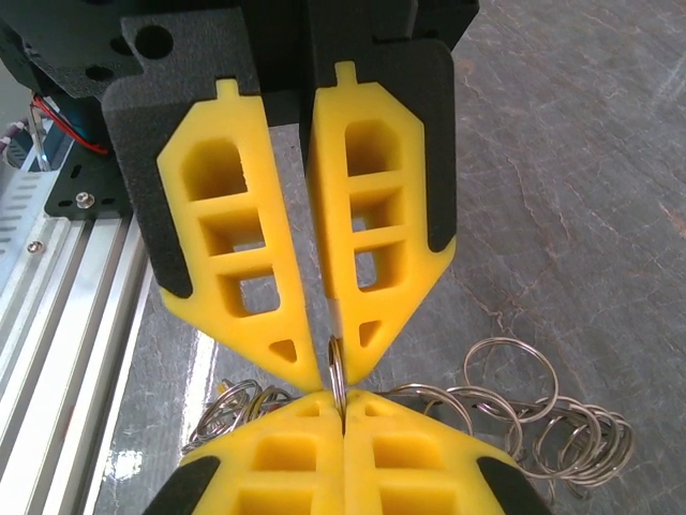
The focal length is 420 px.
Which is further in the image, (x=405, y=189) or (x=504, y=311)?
(x=504, y=311)

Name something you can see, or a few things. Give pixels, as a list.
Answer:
- keyring (334, 364)

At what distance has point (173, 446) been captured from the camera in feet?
0.789

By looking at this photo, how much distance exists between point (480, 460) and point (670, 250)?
1.042 feet

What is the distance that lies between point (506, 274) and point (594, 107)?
208 mm

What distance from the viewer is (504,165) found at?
348 mm

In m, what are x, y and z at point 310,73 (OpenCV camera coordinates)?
(-0.007, -0.035, 0.081)

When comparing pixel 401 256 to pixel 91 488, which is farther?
pixel 91 488

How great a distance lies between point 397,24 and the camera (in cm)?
7.5

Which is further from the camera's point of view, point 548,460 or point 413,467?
point 548,460

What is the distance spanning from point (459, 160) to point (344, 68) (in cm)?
29.8

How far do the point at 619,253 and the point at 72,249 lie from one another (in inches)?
16.02

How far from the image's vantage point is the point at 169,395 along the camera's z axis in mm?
257

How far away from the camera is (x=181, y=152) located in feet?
0.240

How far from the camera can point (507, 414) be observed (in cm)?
23.1

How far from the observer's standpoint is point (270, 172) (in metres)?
0.077

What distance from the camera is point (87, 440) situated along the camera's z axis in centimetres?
24.6

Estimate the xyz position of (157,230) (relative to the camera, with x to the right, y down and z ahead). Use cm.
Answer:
(-3.5, -0.4, 7.6)
